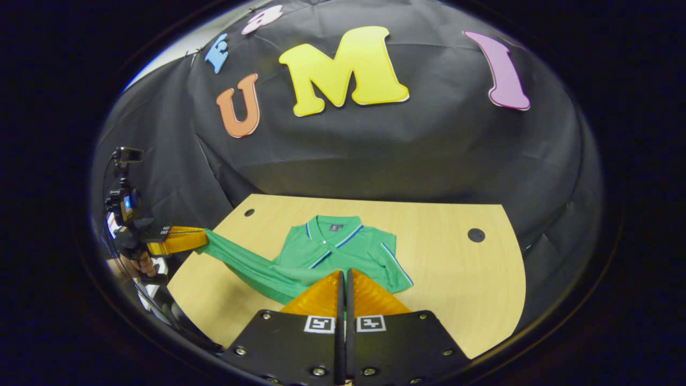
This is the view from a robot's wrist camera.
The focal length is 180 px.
The worktop at column 471, row 289 has a depth from the camera of 24.5 cm.
The distance separating the spot at column 484, row 153 and the worktop at column 471, row 289 is roughly 39.7 cm.
The spot at column 213, row 144 and the spot at column 284, row 168 are 52.0 cm apart.
From the viewpoint of this photo, the spot at column 303, row 157 is 56.9 cm away.
Measured from the camera, the spot at column 213, row 144 sits behind the spot at column 484, row 153 by 34.8 cm.
The camera sees the spot at column 284, row 168 at a depth of 63.2 cm.
In this image, the depth of the spot at column 387, row 150 is roughly 45.3 cm.
Measured in 3D, the distance from the spot at column 373, row 290 to the spot at column 303, row 157 is 54.4 cm.
